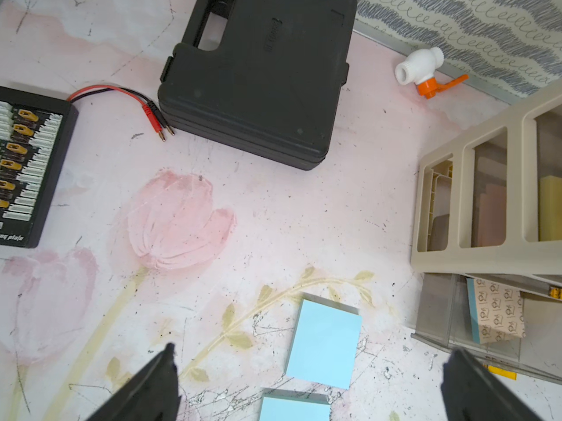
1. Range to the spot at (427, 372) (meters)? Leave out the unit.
0.369
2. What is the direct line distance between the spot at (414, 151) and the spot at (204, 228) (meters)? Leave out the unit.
0.311
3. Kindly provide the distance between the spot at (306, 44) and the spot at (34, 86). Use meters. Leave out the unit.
0.300
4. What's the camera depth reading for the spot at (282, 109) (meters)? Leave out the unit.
0.322
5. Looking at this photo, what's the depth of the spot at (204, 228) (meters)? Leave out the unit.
0.351
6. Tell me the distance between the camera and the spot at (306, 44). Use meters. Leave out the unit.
0.342
